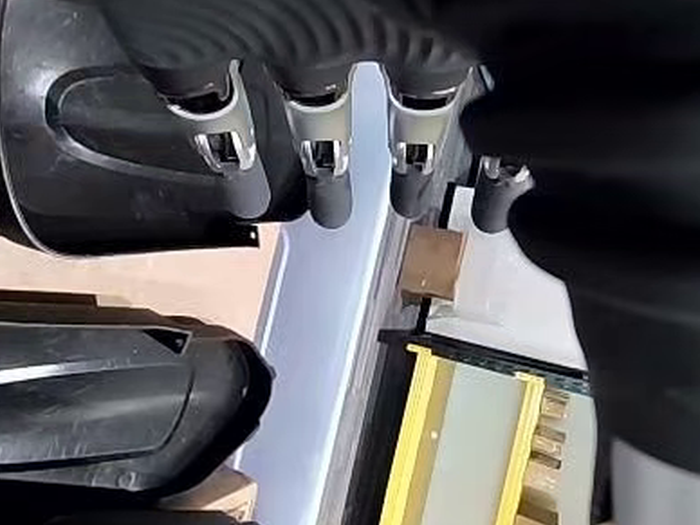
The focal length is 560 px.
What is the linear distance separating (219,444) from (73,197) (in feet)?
0.69

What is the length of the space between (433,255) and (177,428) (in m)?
1.09

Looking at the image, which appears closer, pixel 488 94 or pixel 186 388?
pixel 488 94

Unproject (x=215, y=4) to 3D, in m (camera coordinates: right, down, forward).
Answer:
(-0.019, -0.036, 0.085)

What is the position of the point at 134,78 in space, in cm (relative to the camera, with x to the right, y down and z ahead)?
(-10.5, -8.8, 29.0)

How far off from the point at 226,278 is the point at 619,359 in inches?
13.48

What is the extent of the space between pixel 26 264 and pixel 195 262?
105mm

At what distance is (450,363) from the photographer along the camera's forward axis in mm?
1385

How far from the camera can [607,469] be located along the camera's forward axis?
0.220 feet

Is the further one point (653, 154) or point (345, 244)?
point (345, 244)

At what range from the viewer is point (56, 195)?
260mm

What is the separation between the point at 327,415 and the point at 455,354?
951mm

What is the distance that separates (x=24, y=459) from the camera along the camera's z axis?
274mm

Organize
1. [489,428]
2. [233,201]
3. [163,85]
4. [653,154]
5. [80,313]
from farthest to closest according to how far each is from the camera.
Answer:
[489,428] > [80,313] > [233,201] > [163,85] > [653,154]

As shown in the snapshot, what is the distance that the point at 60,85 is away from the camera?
257 millimetres

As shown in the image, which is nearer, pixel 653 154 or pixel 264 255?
pixel 653 154

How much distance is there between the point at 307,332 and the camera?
0.46 metres

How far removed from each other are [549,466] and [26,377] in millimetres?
1295

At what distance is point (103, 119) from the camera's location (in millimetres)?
279

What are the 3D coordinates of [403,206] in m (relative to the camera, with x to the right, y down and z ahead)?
(0.017, -0.018, 0.185)

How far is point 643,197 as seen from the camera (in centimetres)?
5.3

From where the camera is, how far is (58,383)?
0.928ft

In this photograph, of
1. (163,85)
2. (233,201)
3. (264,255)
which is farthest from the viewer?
(264,255)
